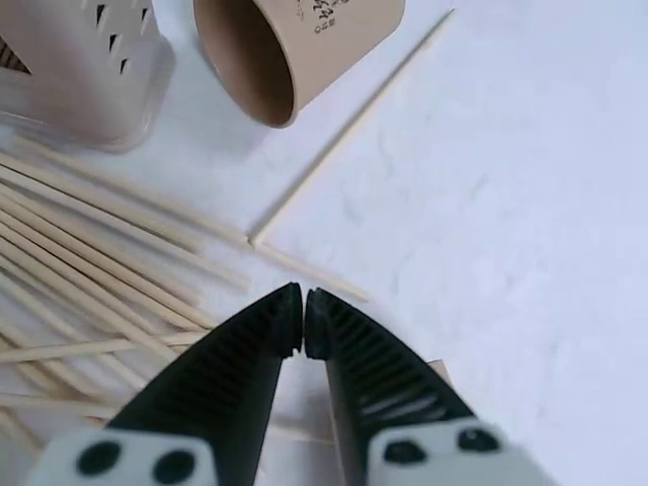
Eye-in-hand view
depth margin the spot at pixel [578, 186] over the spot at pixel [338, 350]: 16 cm.
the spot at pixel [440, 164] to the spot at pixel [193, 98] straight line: 14 cm.
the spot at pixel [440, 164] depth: 26 cm.
